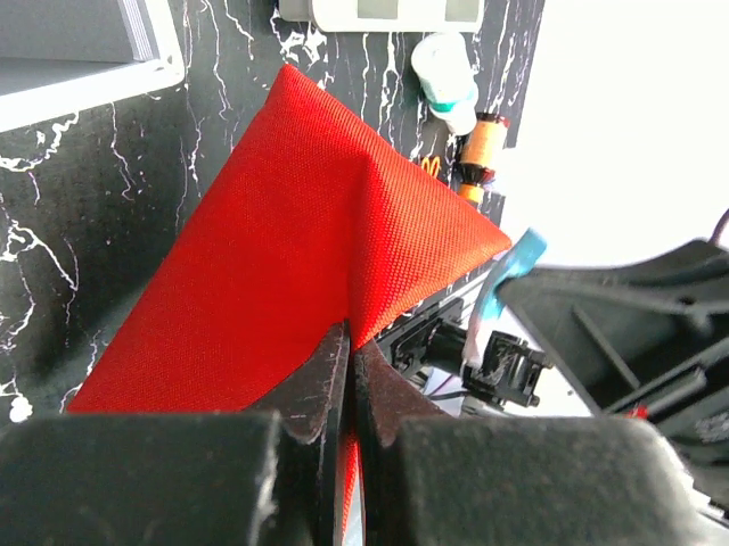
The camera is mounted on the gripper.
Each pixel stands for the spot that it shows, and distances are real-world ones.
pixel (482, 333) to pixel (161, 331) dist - 14.6 centimeters.
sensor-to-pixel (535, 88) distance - 68.9 centimeters.
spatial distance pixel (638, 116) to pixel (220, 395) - 70.6 centimeters.
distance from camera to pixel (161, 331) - 17.7 centimeters.
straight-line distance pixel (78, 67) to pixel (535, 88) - 72.6 centimeters.
